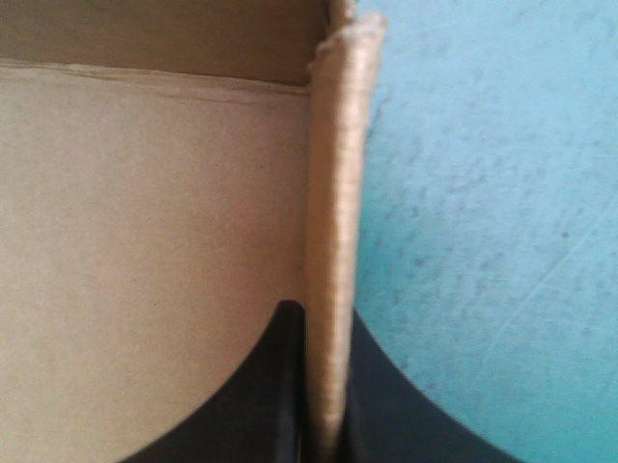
the spot at pixel (300, 293) depth (from camera): 17.2 cm
depth reading for the spot at pixel (38, 283): 17.4 cm
the spot at pixel (524, 294) camera distance: 17.4 cm
